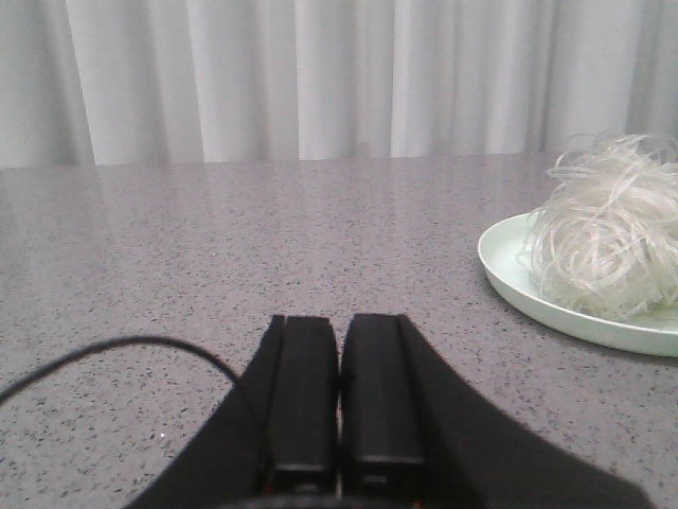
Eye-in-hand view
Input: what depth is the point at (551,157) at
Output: Around 66.8 centimetres.
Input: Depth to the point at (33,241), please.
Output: Around 45.5 centimetres.
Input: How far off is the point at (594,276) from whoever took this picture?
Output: Around 27.7 centimetres.
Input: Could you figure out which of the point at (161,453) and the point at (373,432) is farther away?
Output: The point at (161,453).
